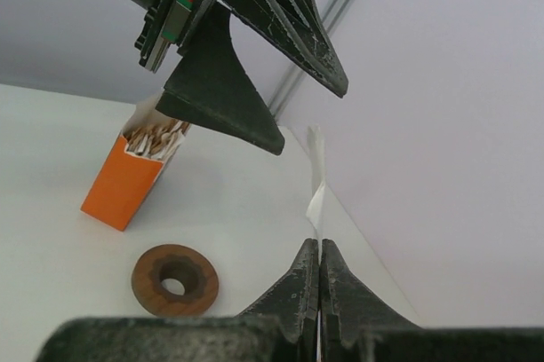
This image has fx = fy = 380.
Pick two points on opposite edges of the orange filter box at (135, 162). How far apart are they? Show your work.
Real size ~ 5.3 cm
Endpoints: (113, 147), (157, 176)
Size in pixels = sqrt((157 - 113)**2 + (176 - 147)**2) = 53 px
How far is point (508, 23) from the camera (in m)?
0.587
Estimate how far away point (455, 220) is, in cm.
65.5
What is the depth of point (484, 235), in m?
0.625
